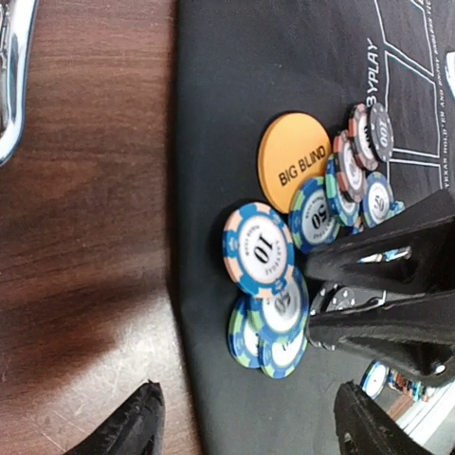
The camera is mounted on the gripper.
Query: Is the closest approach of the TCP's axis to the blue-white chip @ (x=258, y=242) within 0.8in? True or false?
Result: False.
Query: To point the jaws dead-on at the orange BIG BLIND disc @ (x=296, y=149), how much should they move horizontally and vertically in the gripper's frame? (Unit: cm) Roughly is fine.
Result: right 2, up 6
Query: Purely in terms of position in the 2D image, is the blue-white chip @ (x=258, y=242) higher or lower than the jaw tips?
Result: Higher.
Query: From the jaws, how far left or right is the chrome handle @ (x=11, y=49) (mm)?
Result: left 74
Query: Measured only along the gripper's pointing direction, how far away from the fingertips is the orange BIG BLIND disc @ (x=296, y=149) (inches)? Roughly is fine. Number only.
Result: 3
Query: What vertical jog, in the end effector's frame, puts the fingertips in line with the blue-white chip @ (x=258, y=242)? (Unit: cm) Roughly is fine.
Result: up 3
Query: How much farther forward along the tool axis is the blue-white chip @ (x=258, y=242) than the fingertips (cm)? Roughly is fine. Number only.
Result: 5
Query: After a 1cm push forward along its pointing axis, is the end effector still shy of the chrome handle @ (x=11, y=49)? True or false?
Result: True.
